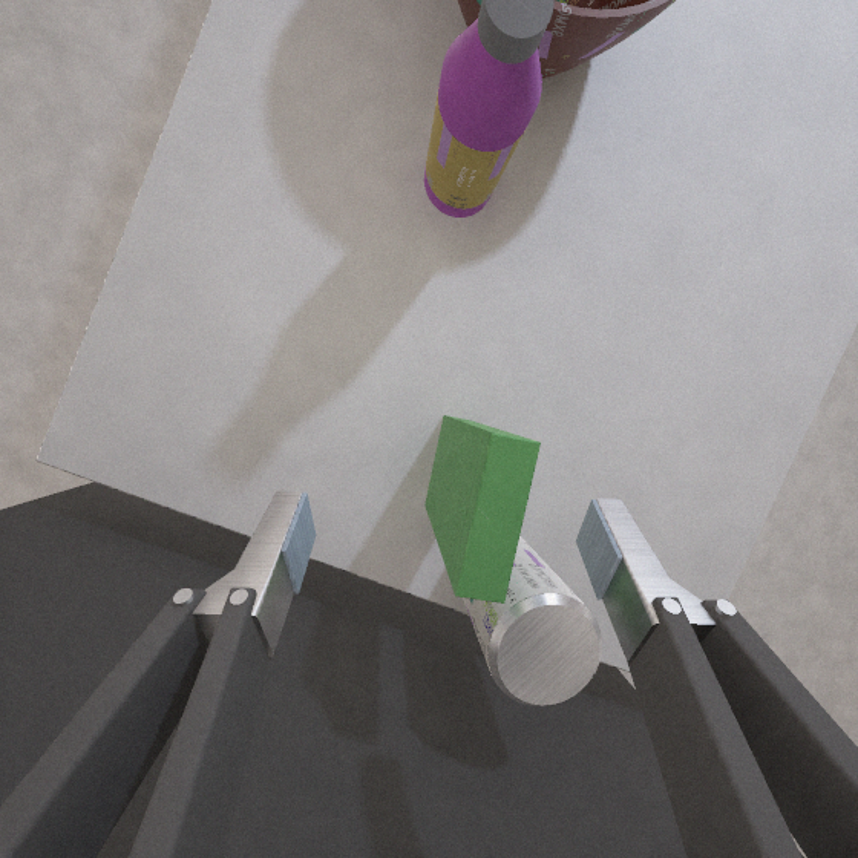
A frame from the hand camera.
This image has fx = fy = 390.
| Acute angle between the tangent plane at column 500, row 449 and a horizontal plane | 0 degrees |
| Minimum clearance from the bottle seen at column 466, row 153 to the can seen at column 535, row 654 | 0.25 metres |
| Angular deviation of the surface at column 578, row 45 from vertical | 19 degrees |
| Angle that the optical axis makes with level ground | 82 degrees |
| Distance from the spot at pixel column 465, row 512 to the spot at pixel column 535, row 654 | 0.09 metres |
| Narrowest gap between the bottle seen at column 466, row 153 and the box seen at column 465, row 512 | 0.15 metres |
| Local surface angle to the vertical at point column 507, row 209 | 90 degrees |
